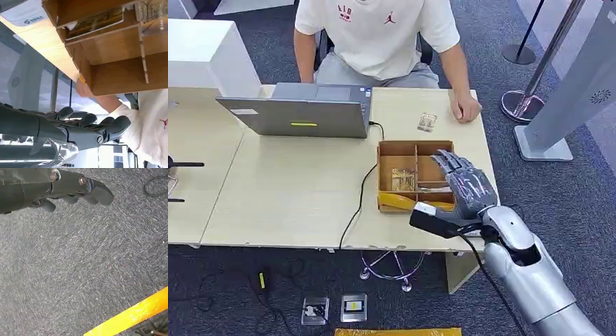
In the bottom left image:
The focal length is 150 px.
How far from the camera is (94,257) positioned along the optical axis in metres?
0.612

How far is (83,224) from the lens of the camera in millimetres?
656

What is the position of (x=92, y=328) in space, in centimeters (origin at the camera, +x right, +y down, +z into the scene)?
(3.2, 30.1, 58.9)

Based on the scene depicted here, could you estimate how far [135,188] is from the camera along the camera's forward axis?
0.565 metres

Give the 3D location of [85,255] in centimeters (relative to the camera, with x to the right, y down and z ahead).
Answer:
(0.7, 1.3, 63.2)

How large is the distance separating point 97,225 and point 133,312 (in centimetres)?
35.3

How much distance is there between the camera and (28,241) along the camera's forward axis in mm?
811

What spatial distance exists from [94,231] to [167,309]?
1.241 feet

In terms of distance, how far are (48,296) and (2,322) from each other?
389 mm

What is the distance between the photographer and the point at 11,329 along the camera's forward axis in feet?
2.654

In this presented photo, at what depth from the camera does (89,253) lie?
2.047 ft

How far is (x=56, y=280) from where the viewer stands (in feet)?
2.264

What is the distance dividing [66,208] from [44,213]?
0.466 feet

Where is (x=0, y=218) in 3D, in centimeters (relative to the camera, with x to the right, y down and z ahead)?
(-56.4, -22.7, 97.9)

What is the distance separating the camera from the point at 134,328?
0.521m

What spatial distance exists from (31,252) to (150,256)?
572 mm

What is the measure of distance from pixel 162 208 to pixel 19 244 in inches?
28.63

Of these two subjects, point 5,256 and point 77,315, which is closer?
point 77,315

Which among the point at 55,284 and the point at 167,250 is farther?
the point at 55,284

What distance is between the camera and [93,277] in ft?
1.983

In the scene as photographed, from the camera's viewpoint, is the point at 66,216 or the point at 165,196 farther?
the point at 66,216
